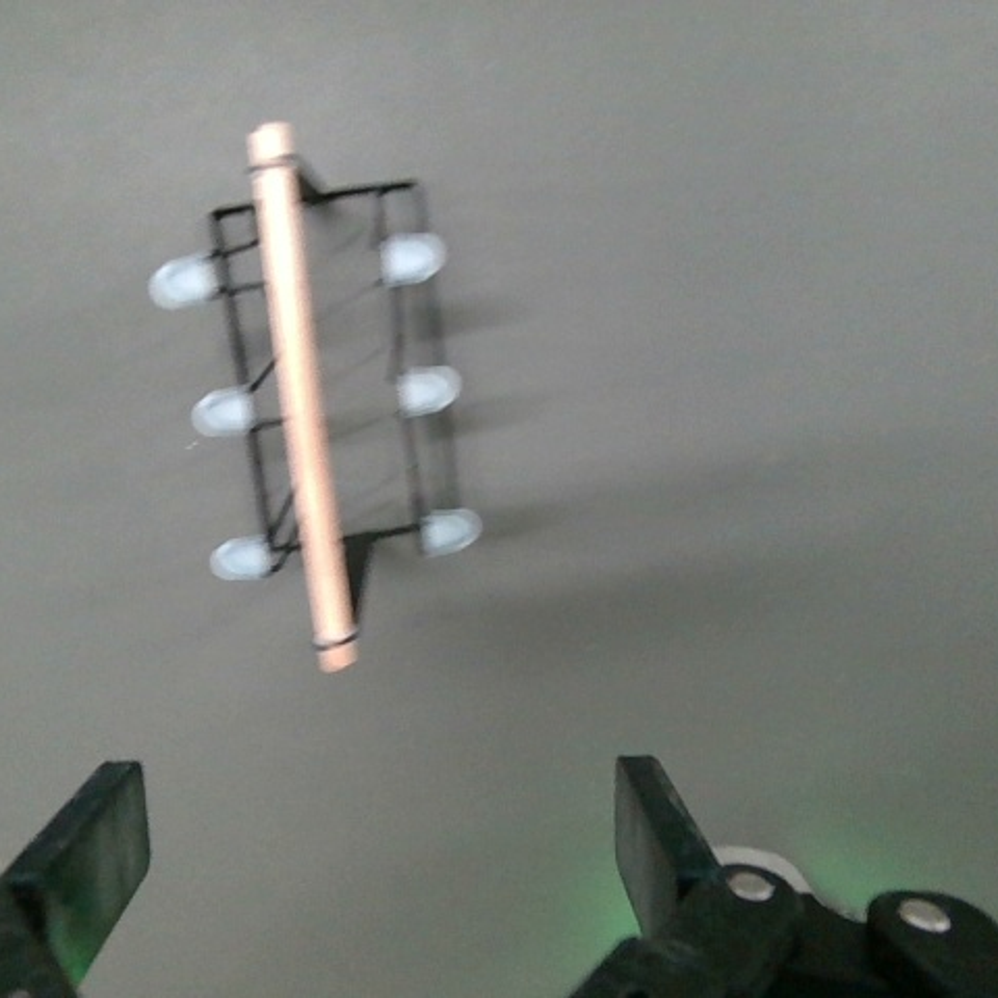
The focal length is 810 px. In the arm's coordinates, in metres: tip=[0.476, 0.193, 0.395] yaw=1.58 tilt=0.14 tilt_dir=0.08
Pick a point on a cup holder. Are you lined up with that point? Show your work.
Cup holder: pixel (300, 398)
Spot straight below the gripper: (413, 467)
Gap right in the picture ~ -0.046 m
Gap up in the picture ~ 0.064 m
Picture right, in the arm's axes = (cos(yaw), sin(yaw)) = (cos(1.58), sin(1.58)) = (-0.009, 1.000)
Picture up, in the arm's axes = (-sin(yaw), cos(yaw)) = (-1.000, -0.009)
Move = gap right * picture right + gap up * picture up = -0.046 * (-0.009, 1.000) + 0.064 * (-1.000, -0.009) = (-0.064, -0.047) m
New position = tip + move = (0.476, 0.193) + (-0.064, -0.047) = (0.412, 0.146) m
Distance to move = sqrt((-0.064)**2 + (-0.047)**2) = 0.079 m
Lined up (within 0.02 m)? 0.079 >= 0.02, so no
